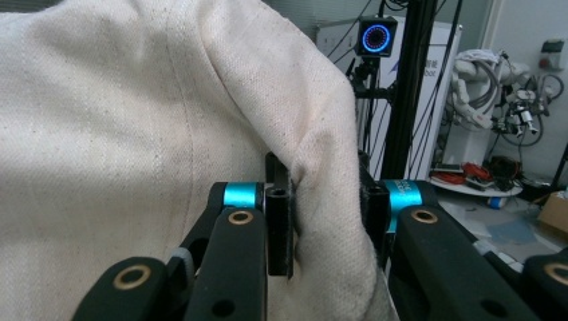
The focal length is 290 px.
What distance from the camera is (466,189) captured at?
8.230 feet

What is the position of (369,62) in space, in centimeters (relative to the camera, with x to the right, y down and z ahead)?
(33.1, -38.1, 113.1)

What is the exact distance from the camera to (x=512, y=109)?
249.8cm

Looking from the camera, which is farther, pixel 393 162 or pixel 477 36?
pixel 477 36

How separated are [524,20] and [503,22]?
163 millimetres

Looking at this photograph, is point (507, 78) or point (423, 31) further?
point (507, 78)

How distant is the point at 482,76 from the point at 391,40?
6.581 feet

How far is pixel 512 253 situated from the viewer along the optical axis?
1895 mm

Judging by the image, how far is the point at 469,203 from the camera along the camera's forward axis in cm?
255.2

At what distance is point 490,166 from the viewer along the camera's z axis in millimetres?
2769

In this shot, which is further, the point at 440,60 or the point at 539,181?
the point at 539,181

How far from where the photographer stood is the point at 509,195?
249.0 centimetres

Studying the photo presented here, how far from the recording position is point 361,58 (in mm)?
1174

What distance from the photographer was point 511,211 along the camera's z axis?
8.025 ft

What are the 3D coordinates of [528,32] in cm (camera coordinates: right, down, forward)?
(228.4, -119.1, 270.4)

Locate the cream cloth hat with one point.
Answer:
(135,149)

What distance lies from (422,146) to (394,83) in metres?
1.17

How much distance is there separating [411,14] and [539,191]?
94.14 inches
